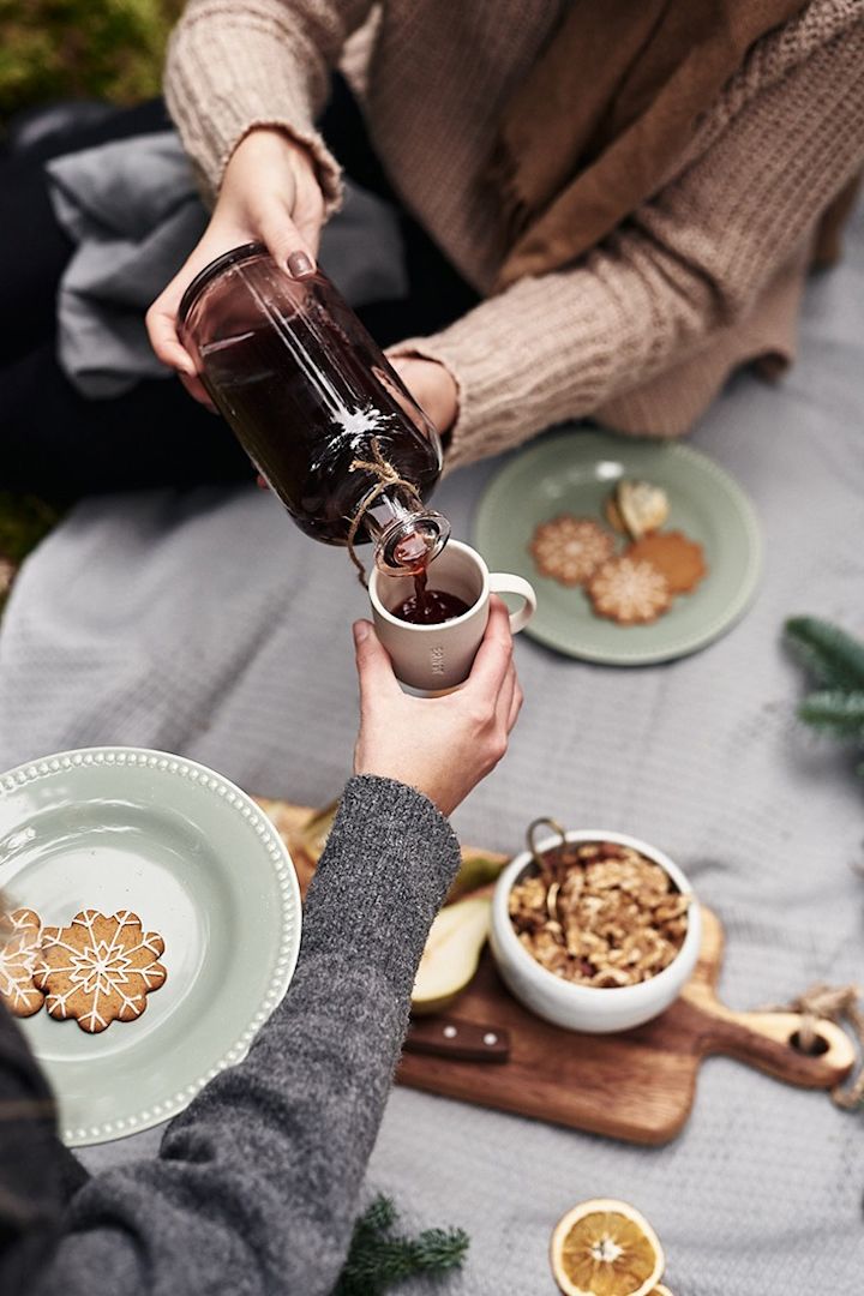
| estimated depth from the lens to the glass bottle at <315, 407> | 1.0 m. |
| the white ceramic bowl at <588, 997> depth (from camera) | 1.1 m. |
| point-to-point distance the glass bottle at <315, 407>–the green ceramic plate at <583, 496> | 0.5 m. |
